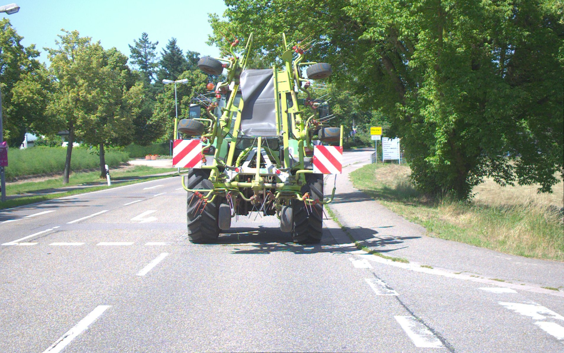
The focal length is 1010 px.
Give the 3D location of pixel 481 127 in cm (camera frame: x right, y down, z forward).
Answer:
(523, -116, 2605)

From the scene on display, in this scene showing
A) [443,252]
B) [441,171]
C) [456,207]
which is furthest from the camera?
[441,171]

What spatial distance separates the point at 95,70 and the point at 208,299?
47.3 m

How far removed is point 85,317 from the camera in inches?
368

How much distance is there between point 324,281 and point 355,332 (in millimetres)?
3432

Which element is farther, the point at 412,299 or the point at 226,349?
the point at 412,299

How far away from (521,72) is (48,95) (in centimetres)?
2529

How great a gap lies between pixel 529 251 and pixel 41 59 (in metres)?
38.0

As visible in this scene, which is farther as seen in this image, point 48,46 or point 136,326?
point 48,46

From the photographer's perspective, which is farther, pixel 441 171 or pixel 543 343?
pixel 441 171

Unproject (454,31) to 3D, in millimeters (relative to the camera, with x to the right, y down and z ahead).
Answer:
(4492, -3609, 25870)

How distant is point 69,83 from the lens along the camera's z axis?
5810 centimetres

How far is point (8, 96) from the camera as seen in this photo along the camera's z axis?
38903 mm

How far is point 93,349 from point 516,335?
3.53m

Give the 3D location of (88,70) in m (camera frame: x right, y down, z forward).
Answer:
(-10.76, -5.70, 56.54)

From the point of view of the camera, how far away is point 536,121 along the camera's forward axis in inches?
1071

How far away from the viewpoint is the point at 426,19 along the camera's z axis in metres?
22.5

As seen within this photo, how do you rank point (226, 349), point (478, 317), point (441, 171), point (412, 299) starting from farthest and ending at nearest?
point (441, 171) > point (412, 299) > point (478, 317) > point (226, 349)

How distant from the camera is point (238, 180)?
15.1 m

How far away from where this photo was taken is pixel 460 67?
2456 cm

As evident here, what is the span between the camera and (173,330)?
28.0 ft

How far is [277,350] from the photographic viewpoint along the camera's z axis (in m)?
7.76

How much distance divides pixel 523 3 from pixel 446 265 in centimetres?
1466
